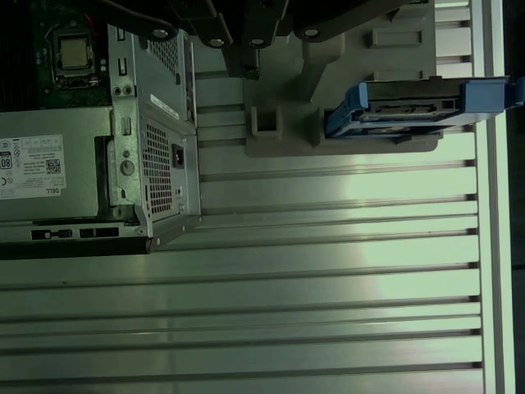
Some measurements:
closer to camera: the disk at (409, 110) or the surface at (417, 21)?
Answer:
disk at (409, 110)
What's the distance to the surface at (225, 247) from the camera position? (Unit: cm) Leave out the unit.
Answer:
38.3
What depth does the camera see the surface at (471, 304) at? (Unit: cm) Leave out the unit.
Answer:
37.8
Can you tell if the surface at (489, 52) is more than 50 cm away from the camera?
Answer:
No.
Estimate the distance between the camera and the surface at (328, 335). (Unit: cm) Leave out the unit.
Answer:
38.3
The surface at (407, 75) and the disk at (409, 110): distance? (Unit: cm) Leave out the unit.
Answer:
16.3
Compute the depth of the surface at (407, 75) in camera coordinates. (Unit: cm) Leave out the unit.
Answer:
35.6
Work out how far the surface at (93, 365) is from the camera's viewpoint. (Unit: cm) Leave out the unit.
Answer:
39.2
